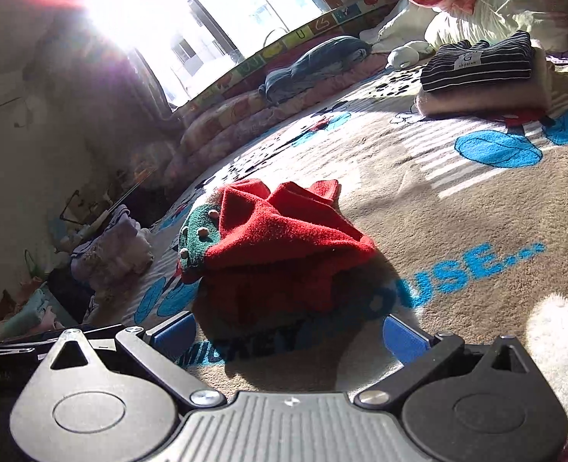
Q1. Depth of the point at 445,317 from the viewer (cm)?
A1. 16.0

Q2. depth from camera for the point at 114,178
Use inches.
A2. 82.1

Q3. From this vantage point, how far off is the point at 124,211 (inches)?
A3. 27.0

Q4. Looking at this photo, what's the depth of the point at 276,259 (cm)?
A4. 24.0

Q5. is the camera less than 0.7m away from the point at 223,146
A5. nope

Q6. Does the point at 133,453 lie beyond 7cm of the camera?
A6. nope

